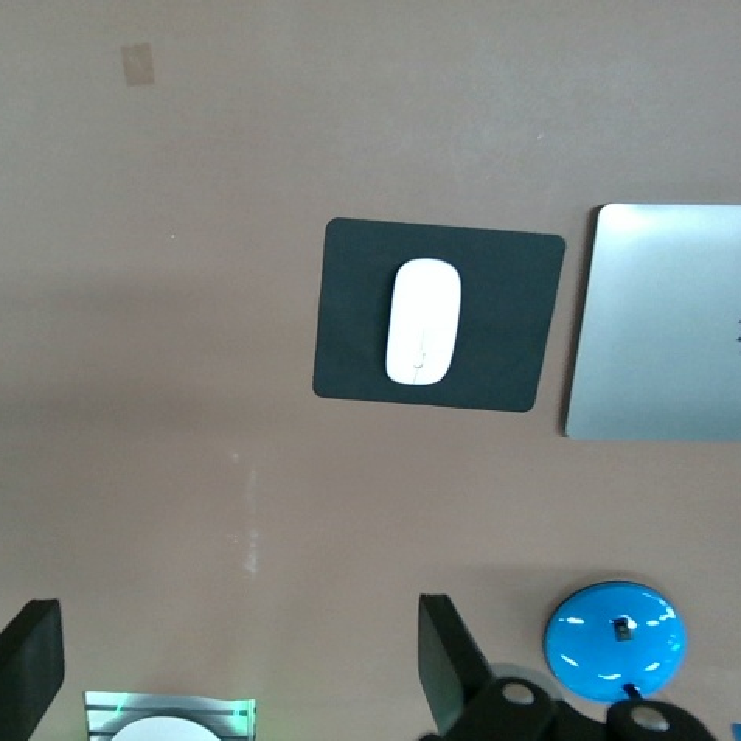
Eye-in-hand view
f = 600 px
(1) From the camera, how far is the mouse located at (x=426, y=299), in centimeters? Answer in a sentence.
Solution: The mouse located at (x=426, y=299) is at a depth of 52.3 cm.
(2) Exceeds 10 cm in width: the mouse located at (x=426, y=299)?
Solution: no
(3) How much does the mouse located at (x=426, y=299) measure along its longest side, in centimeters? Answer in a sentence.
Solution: At its longest, the mouse located at (x=426, y=299) measures roughly 11.4 cm.
